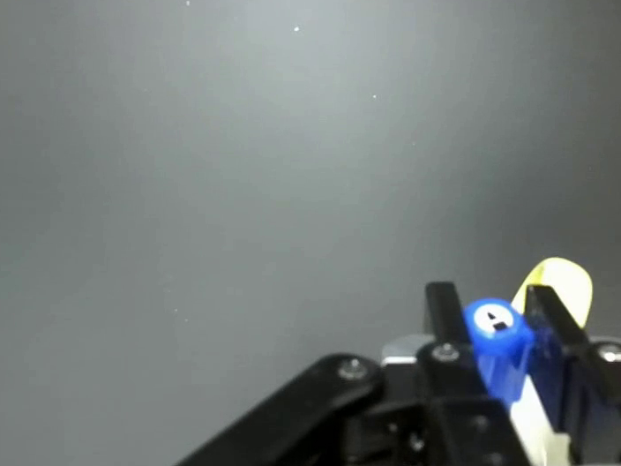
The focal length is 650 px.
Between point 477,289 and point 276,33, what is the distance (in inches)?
5.84

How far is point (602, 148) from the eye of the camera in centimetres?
27.2

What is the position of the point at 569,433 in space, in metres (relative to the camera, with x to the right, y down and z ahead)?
(0.054, 0.042, 0.130)

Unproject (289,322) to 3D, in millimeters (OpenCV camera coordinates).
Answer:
(-8, 38, 278)

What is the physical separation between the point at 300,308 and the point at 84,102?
5.44 inches

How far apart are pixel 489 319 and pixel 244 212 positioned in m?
0.160

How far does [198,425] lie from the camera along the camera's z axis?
0.276 meters

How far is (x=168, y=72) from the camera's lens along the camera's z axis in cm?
30.8

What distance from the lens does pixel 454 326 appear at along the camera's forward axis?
0.138m

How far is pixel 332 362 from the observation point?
0.121 meters

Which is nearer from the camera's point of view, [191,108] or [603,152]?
[603,152]

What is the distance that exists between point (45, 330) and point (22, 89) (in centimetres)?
11.2

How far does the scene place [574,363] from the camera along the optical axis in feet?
0.407

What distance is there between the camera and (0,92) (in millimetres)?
318

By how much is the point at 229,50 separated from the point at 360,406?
22.9 centimetres

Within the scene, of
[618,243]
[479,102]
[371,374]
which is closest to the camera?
[371,374]

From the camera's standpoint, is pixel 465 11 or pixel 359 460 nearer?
pixel 359 460

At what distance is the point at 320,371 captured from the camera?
11.9 cm

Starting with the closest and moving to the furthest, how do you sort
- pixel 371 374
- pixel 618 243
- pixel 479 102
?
pixel 371 374 < pixel 618 243 < pixel 479 102

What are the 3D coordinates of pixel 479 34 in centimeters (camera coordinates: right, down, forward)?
(7.7, -9.0, 28.9)

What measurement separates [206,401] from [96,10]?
7.42 inches

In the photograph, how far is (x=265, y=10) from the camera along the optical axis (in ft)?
1.006

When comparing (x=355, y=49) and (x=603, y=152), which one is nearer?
(x=603, y=152)
